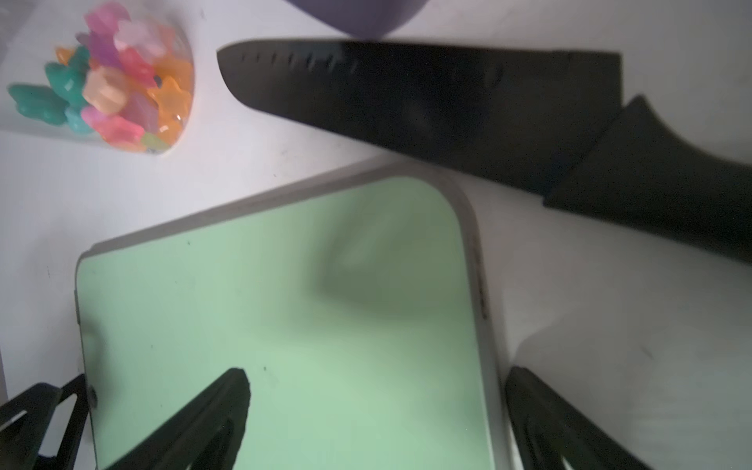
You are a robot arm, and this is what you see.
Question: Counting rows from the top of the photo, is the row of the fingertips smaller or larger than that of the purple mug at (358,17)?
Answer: The row number is larger for the fingertips.

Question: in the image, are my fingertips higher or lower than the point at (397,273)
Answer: In the image, the fingertips appear lower than the point at (397,273).

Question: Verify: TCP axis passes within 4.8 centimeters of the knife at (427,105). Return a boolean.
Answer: False

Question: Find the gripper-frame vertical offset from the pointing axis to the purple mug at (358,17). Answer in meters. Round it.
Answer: Shift 0.11 meters up.

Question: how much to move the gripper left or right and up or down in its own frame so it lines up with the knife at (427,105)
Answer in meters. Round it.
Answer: Move the gripper 0.02 meters right and 0.08 meters up.

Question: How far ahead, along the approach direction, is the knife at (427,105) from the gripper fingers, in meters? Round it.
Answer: Close to 0.05 meters.

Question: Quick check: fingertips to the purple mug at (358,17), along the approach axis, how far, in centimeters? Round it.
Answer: Approximately 7 centimeters.

